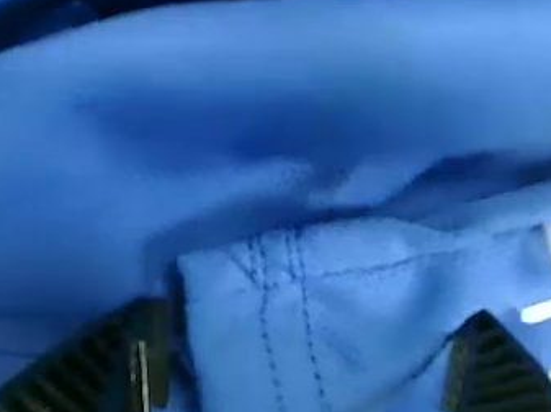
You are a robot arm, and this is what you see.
Compute the depth of pixel x=210, y=267 in camera coordinates. [centimeters]
Answer:
12.7
Find the depth of pixel x=376, y=170. [centimeters]
Answer:
12.7
From the camera, how far is pixel x=409, y=170? [centimeters]
Answer:
12.8
How far into the scene is pixel x=506, y=46, counting from the camera? [centimeters]
Answer:
11.4
What's the as-the-crow-flies distance from pixel x=409, y=170 to pixel x=376, y=170? [centimeters]
Answer:
0.6
need distance pixel x=389, y=41 to pixel x=36, y=25
[centimeters]
Answer:
5.5
